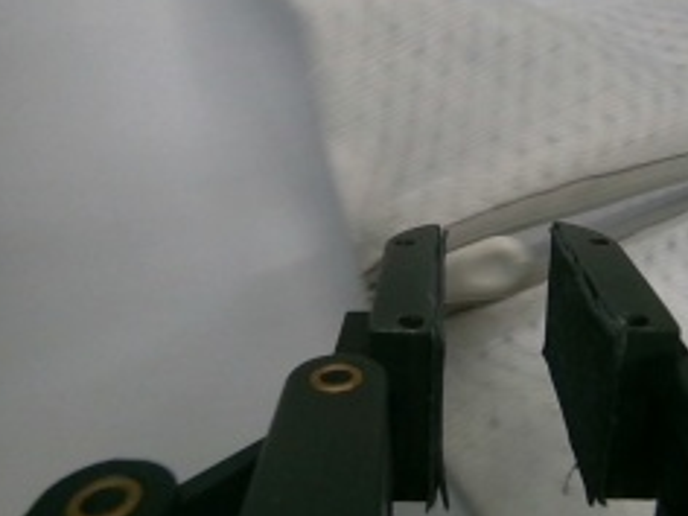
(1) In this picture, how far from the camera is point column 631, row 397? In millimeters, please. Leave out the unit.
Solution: 69
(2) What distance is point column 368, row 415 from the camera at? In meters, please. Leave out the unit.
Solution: 0.064
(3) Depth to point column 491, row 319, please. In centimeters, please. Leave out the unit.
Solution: 14.0
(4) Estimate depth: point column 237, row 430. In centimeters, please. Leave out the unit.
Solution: 12.2
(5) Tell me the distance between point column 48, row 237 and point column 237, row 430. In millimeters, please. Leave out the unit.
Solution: 61
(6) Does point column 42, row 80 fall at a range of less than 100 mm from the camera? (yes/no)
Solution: No
